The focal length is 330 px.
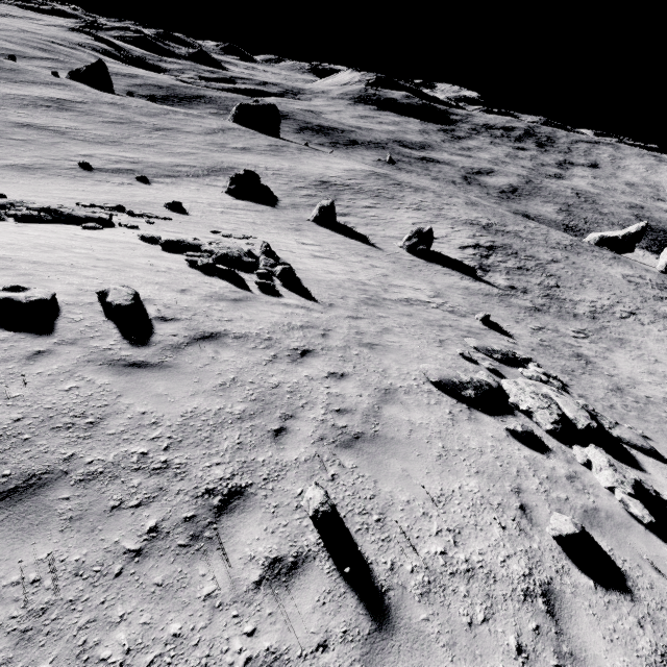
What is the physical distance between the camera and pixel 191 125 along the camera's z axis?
6694cm

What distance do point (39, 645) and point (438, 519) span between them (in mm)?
4406

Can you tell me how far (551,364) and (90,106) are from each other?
87.2m

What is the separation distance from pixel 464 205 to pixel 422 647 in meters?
55.6

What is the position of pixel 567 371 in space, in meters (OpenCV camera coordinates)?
(9.58, 1.56, 13.65)

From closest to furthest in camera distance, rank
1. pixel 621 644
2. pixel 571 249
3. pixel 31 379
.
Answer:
pixel 621 644
pixel 31 379
pixel 571 249

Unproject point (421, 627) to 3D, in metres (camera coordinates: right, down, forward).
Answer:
(0.93, 3.10, 3.51)

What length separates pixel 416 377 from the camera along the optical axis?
8.57 m

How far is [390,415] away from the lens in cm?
664

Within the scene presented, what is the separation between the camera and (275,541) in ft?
12.8

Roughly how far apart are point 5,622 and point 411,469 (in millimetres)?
4843

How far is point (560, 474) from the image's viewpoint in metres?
6.48

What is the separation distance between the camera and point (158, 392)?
213 inches

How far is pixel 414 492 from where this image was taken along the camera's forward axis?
16.8 ft

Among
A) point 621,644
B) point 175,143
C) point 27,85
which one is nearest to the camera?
point 621,644

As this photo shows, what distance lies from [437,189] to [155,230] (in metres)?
55.8

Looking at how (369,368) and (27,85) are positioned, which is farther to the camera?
(27,85)

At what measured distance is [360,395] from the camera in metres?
6.99

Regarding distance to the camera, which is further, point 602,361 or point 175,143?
point 175,143

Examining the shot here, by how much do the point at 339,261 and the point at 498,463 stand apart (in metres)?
15.5

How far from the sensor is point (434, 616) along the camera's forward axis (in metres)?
3.63

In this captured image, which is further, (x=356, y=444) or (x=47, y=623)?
(x=356, y=444)

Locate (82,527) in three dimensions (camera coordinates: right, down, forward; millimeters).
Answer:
(-2603, 2018, 3463)
